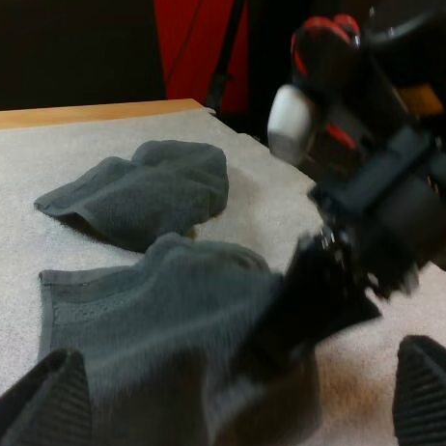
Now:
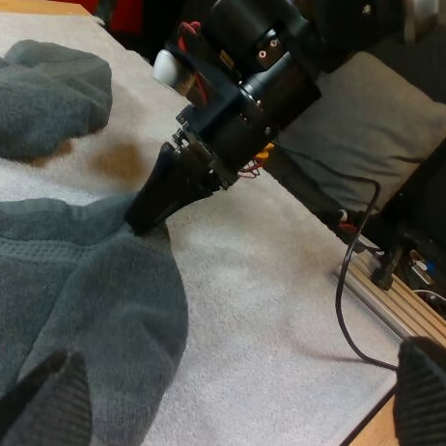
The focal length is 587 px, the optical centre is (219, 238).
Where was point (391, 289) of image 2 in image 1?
out of view
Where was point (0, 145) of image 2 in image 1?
[134, 240]
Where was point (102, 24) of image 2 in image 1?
[214, 113]
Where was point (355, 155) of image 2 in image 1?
out of view
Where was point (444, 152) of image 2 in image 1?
out of view
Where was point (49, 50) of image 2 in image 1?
[169, 148]
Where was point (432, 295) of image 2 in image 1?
out of view
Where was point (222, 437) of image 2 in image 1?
out of view
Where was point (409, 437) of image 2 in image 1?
on the gripper
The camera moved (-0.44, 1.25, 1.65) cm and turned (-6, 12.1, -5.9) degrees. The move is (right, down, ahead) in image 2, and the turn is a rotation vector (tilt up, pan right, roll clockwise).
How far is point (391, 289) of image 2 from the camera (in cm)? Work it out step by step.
Match in image 1: out of view, so can't triangulate
Estimated depth ≈ 56.7 cm
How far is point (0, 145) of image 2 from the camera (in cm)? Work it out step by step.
Match in image 1: (134, 240)
Lens distortion: small
With the camera's turn undone = (134, 240) rotated by (6, -12.1, 5.9) degrees = (4, 161)
Parallax in y = 161 - 145 = 16 px
Pixels from centre = 161 - 238 = -77 px
Depth = (focal length * move down - pixels from centre * move ahead) / parallax = (587 * 1.25 - (-77) * 1.65) / 16 = (733.75 - (-127.05)) / 16 = 860.8 / 16 = 53.8 cm
